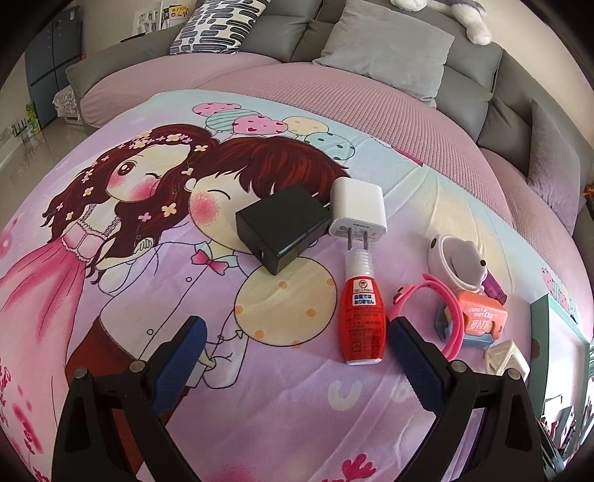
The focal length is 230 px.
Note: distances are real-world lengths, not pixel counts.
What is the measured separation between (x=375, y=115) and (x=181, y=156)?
0.331m

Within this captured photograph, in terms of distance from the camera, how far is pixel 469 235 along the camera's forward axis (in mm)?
199

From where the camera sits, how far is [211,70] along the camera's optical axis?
1.465 feet

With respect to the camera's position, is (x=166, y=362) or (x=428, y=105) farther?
(x=428, y=105)

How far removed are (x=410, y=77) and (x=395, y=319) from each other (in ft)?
2.378

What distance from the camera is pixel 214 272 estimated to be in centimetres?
14.2

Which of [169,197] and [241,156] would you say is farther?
[241,156]

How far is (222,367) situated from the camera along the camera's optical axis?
0.365 feet

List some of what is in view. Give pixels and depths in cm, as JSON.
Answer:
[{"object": "black charger", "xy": [282, 226], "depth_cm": 13.7}, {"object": "red bottle", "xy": [362, 319], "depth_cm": 12.3}, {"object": "white charger", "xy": [358, 211], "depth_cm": 15.6}]

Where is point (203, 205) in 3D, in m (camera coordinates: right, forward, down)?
(-0.072, 0.164, -0.039)

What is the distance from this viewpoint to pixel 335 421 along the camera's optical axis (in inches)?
4.07

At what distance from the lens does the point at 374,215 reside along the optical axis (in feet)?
0.512

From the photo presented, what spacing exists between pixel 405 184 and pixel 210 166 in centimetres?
20.0

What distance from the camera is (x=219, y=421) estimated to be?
9.4 cm

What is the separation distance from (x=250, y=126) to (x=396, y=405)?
0.291 metres

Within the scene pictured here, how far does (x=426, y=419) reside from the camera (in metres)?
0.105

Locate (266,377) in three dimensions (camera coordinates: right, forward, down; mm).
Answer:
(-17, 113, 68)

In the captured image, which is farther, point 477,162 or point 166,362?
point 477,162
